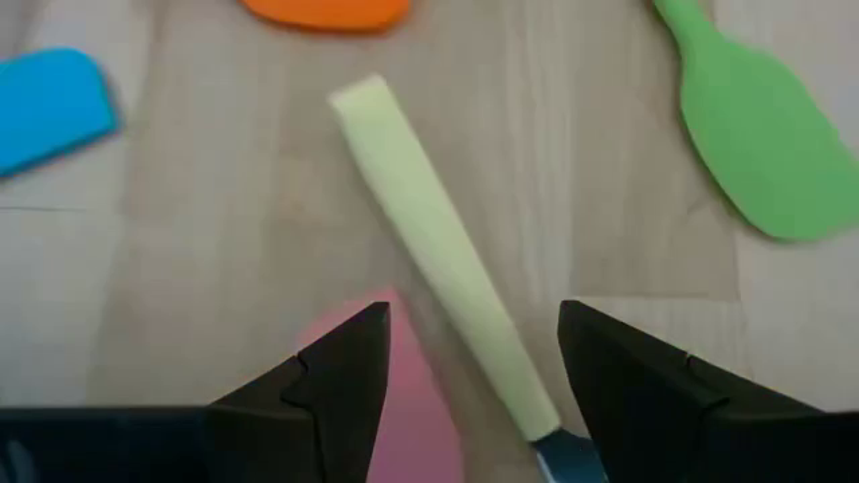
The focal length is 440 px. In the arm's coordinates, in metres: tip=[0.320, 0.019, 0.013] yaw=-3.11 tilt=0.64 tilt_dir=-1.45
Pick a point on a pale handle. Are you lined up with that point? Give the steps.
Pale handle: at (436, 255)
Going straight down, the gripper lands at: (473, 321)
Offset right in the picture ≈ -0.010 m
Offset up in the picture ≈ 0.018 m
Picture right, in the arm's axes = (cos(yaw), sin(yaw)) = (cos(-3.11), sin(-3.11)) = (-1.000, -0.032)
Picture up, in the arm's axes = (-sin(yaw), cos(yaw)) = (0.032, -1.000)
Move = offset right × picture right + offset up × picture up = -0.010 × (-1.000, -0.032) + 0.018 × (0.032, -1.000) = (0.011, -0.018) m
Target = tip + move = (0.320, 0.019) + (0.011, -0.018) = (0.331, 0.001) m
Distance to move = √(0.011² + (-0.018)²) = 0.021 m
Lined up (within 0.02 m)? 0.021 ≥ 0.02, so no
